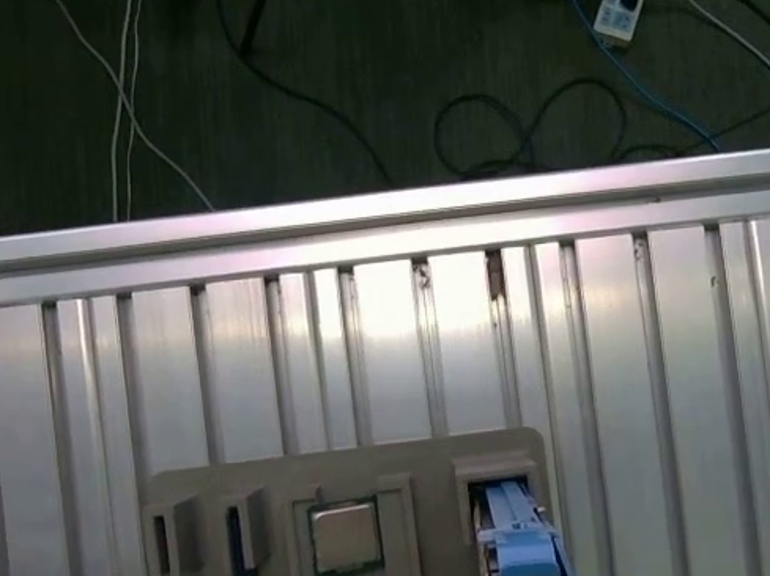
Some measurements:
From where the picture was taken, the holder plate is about 32 cm away.
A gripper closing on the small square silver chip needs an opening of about 3 cm.
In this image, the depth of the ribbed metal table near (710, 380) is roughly 34 cm.
